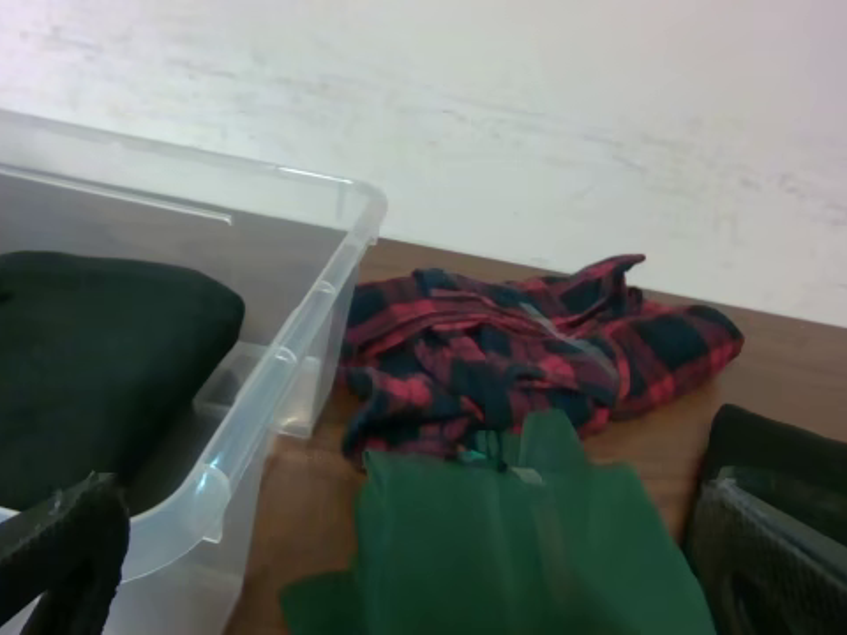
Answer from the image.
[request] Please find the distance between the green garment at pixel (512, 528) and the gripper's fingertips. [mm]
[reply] 157
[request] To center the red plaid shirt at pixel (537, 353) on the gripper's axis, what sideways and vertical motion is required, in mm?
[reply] right 82 / down 109
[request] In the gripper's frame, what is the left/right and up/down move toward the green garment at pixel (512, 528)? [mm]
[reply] right 42 / down 107
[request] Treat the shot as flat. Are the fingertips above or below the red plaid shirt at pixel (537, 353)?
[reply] below
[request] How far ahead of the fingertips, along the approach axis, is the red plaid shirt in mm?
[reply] 262
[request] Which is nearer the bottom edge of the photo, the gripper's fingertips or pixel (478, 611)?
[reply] pixel (478, 611)
